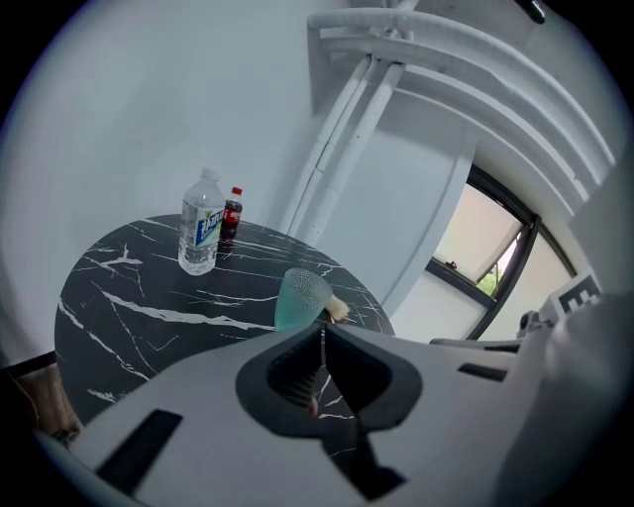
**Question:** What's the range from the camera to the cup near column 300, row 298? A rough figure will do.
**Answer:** Around 20 cm.

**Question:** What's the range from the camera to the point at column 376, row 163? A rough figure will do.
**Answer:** Around 79 cm.

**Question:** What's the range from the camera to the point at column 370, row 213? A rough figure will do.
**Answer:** Around 85 cm.

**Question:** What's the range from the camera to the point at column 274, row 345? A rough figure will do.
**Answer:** Around 8 cm.

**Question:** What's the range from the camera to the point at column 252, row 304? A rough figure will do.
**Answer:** Around 26 cm.

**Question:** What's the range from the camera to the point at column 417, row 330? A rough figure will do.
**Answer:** Around 109 cm.

